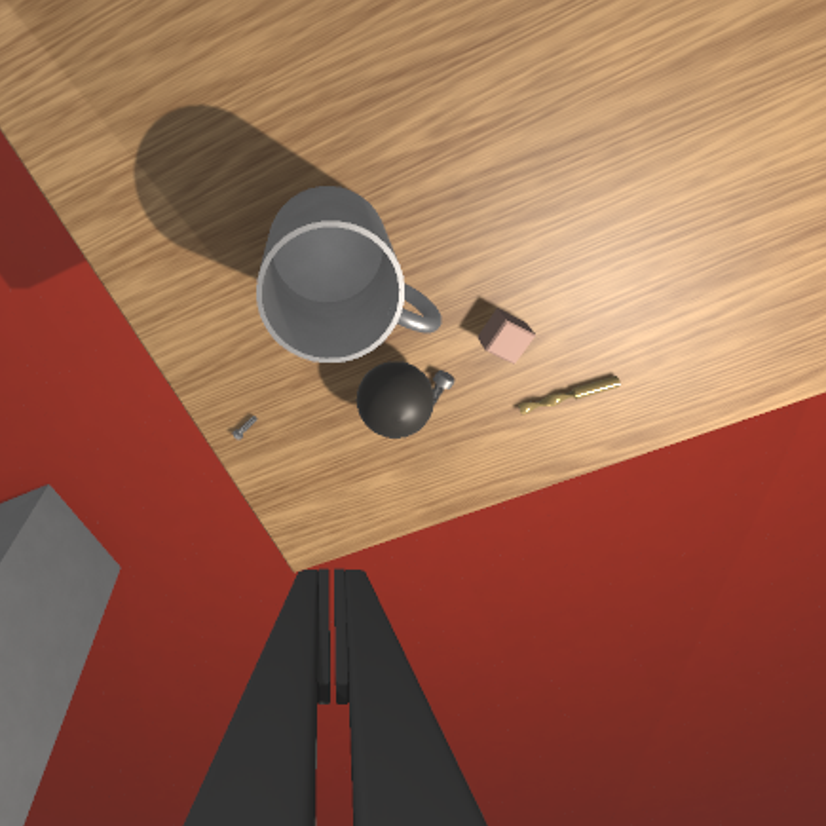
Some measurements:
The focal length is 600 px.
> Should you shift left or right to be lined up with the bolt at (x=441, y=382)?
right
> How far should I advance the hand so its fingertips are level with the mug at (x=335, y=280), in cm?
31.3 centimeters
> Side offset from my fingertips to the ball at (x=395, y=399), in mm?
47 millimeters right
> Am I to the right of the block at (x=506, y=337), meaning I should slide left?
no
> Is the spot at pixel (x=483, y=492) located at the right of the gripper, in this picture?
yes
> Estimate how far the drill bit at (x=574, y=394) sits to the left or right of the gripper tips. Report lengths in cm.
19.1 centimeters right
